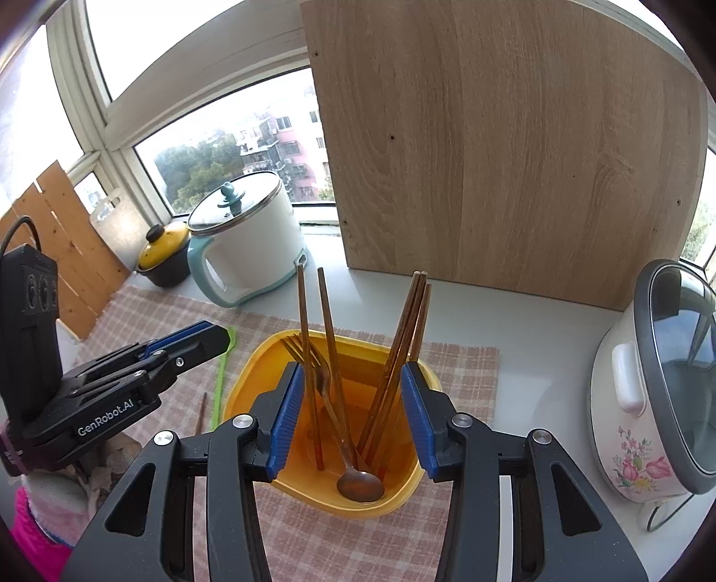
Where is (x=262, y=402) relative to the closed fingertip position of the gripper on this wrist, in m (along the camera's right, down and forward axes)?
(-0.034, 0.001, -0.039)

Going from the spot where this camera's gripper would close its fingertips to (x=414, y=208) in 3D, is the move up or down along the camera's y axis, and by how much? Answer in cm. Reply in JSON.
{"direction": "up", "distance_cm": 15.1}

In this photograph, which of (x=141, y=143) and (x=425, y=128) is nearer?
(x=425, y=128)

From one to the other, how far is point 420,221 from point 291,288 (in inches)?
9.01

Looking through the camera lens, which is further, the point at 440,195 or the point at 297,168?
the point at 297,168

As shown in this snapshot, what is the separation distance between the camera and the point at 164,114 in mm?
370

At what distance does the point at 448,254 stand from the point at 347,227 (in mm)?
149

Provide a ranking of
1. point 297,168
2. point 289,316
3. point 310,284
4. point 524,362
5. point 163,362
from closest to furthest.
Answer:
point 163,362 → point 524,362 → point 289,316 → point 310,284 → point 297,168

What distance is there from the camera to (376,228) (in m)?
0.376

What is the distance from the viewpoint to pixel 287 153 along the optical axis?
0.471m

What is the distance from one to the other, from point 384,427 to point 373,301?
0.705 feet

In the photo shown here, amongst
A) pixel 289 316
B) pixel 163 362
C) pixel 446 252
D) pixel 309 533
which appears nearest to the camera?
pixel 163 362

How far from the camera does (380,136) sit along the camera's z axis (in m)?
0.283

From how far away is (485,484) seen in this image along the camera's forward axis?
1.99 inches

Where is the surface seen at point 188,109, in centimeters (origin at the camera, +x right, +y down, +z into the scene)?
(-32.9, -37.9, 38.1)

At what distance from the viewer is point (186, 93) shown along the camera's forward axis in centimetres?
32.1

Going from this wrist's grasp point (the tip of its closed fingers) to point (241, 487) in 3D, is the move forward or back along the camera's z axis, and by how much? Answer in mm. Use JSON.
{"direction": "back", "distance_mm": 77}

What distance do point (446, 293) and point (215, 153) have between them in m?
0.558

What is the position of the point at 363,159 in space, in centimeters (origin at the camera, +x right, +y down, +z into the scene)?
(1.3, -17.2, 31.2)

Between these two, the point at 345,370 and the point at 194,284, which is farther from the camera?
the point at 194,284

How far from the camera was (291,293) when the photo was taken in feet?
1.430

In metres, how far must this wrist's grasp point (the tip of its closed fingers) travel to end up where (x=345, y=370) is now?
0.109

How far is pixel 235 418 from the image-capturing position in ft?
0.255

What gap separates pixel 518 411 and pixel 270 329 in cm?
34.9

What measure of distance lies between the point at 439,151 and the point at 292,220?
0.249 metres

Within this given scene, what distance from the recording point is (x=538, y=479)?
48mm

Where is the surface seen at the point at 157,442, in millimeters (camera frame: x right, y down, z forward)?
(-61, 45, 61)
